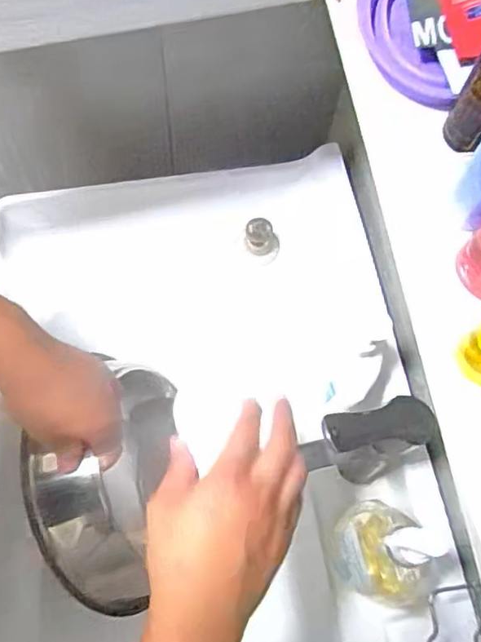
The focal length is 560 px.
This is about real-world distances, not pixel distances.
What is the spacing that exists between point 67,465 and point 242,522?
0.198 metres

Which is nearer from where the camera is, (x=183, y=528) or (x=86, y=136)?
(x=183, y=528)

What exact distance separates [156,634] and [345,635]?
0.336 meters

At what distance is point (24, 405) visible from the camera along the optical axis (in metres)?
0.422

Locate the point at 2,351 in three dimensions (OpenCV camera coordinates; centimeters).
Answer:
(-18.3, 2.4, 41.2)

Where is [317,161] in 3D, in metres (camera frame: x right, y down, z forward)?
(0.097, -0.207, 0.744)

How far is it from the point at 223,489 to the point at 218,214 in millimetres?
463

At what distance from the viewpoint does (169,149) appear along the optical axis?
802 millimetres

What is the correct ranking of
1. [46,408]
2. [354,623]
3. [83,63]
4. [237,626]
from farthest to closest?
[83,63] → [354,623] → [46,408] → [237,626]

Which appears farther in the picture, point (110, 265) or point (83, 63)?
point (110, 265)

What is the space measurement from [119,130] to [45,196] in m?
0.138

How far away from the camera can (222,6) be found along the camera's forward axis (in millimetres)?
416

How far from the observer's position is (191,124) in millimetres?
771

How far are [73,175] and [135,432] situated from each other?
15.91 inches

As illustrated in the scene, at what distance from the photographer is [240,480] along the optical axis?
372 mm

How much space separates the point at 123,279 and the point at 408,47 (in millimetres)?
478

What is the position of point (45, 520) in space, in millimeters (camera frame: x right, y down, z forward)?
(-195, 196, 534)

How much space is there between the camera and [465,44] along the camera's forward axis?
0.365 metres

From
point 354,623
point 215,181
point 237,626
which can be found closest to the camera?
point 237,626

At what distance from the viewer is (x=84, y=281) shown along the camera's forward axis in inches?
29.66

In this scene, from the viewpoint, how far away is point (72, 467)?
482mm

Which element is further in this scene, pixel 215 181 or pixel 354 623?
pixel 215 181

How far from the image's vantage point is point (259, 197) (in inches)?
29.71
